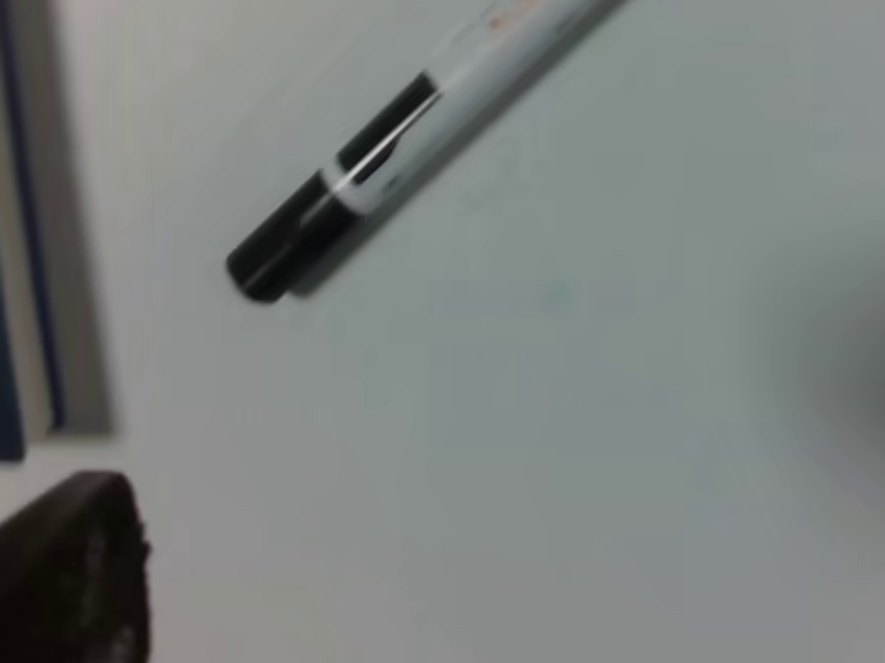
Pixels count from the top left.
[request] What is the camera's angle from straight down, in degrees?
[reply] roughly 17°
